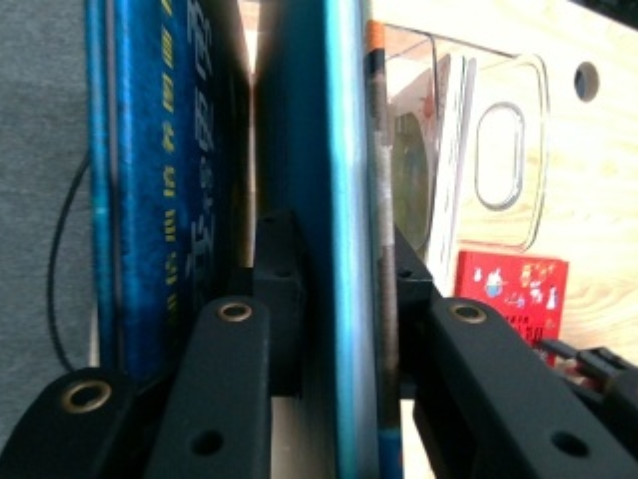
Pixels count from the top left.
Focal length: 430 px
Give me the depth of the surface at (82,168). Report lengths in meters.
The depth is 0.860 m.
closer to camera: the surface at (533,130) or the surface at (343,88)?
The surface at (343,88) is closest.
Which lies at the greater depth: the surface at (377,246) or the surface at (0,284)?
It's the surface at (0,284).
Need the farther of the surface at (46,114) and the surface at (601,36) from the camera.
My answer is the surface at (46,114).
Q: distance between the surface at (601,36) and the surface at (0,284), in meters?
Best guess: 1.080 m.
